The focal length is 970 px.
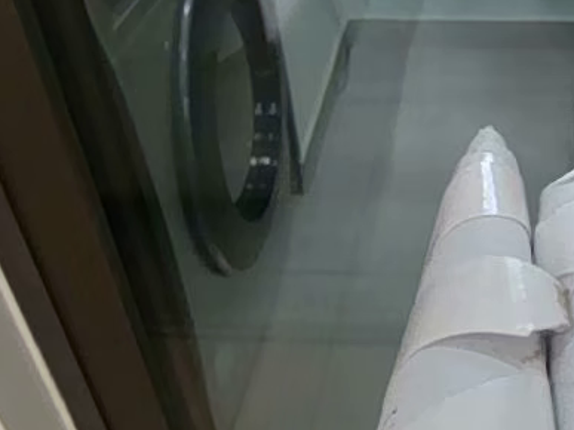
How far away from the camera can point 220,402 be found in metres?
1.07

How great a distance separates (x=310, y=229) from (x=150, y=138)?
158 mm

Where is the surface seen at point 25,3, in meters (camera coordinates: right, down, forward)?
(-0.186, -0.152, 0.761)

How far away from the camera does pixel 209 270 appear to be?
94.5cm

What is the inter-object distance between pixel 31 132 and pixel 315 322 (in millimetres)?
318

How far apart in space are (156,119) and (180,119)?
0.067ft

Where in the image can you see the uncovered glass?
(327, 307)

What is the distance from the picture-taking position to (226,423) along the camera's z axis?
1096 mm

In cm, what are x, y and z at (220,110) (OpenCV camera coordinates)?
(-5.1, -8.3, 82.0)

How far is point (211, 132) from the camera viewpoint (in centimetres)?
83.9

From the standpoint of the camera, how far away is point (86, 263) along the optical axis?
0.92 m

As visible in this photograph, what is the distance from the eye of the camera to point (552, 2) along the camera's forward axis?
69.0 centimetres

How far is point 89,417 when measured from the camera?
3.484 ft

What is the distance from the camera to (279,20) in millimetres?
751

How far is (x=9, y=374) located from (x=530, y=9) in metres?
0.59
